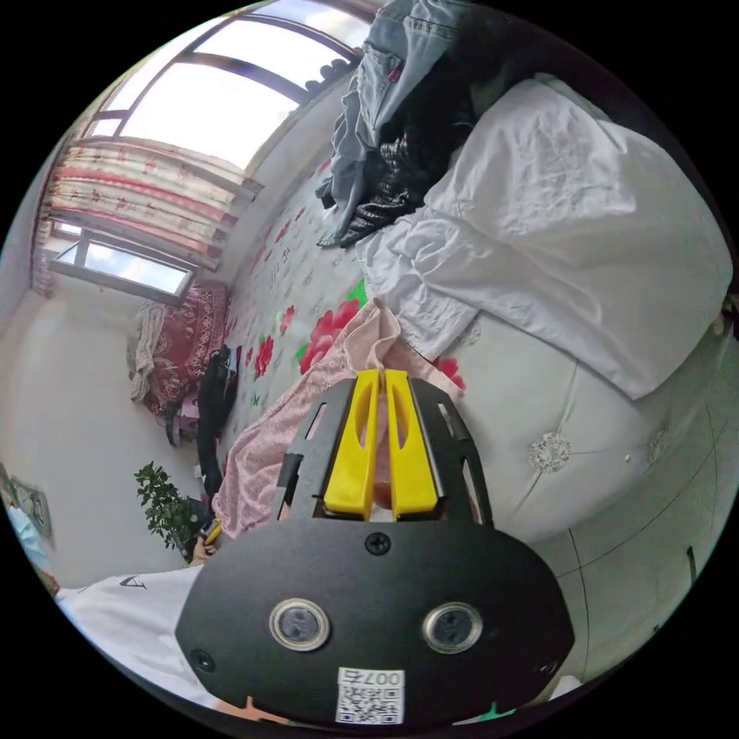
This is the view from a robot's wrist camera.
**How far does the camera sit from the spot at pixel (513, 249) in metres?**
From where the picture was taken, the spot at pixel (513, 249) is about 0.17 meters away.

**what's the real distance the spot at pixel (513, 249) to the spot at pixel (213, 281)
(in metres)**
Taking depth into account, the spot at pixel (513, 249) and the spot at pixel (213, 281) are 2.37 meters apart.

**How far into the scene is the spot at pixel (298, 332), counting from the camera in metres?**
The image puts the spot at pixel (298, 332) at a depth of 0.56 meters.

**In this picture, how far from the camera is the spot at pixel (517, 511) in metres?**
The range from the camera to the spot at pixel (517, 511) is 0.16 meters.

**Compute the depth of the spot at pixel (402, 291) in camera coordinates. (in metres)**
The distance from the camera to the spot at pixel (402, 291) comes out to 0.31 meters.

